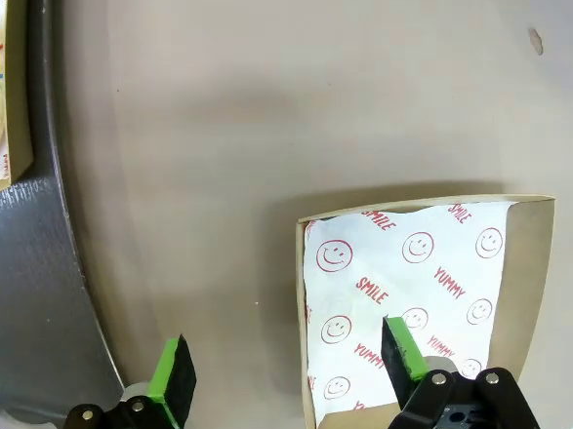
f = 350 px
The empty paper-lined box at (407, 276) from the surface at (496, 183), distance?
(a) 0.12 metres (b) 0.04 metres (c) 0.07 metres
(c) 0.07 metres
Judging from the image, how far is the surface at (557, 248) from the surface at (351, 394)?
(a) 0.16 metres (b) 0.31 metres
(a) 0.16 metres
Please determine how far apart the surface at (244, 13) and the surface at (171, 393) are.
(a) 0.10 metres (b) 0.16 metres
(b) 0.16 metres
What's the spatial distance between the surface at (485, 407) and the surface at (128, 38)?
(a) 0.21 metres (b) 0.10 metres
(a) 0.21 metres
Depth reading at the empty paper-lined box at (407, 276)?
(a) 0.32 metres (b) 0.55 metres (c) 0.18 metres (d) 0.10 metres
(c) 0.18 metres
The surface at (171, 393) is how far from the camera?
(a) 0.10 metres (b) 0.15 metres
(a) 0.10 metres
